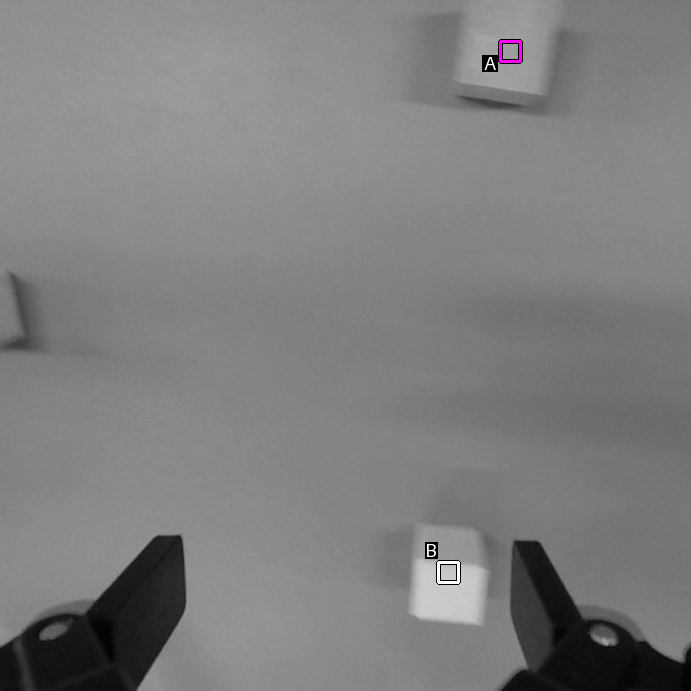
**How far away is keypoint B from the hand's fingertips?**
About 14.7 inches

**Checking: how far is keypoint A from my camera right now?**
About 14.8 inches

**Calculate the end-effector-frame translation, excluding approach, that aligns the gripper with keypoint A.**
3.7 inches right, 9.2 inches up

